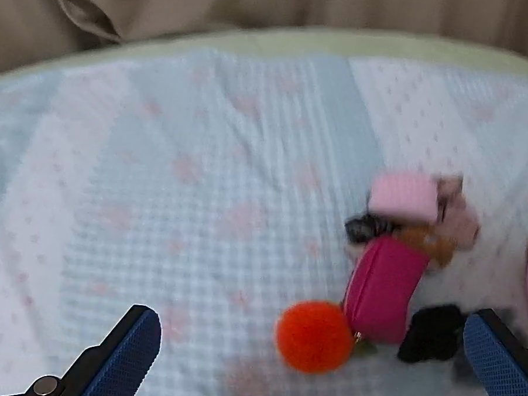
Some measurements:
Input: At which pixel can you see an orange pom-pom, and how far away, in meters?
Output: (314, 337), 0.31 meters
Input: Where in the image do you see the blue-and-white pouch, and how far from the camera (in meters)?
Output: This photo doesn't show any blue-and-white pouch.
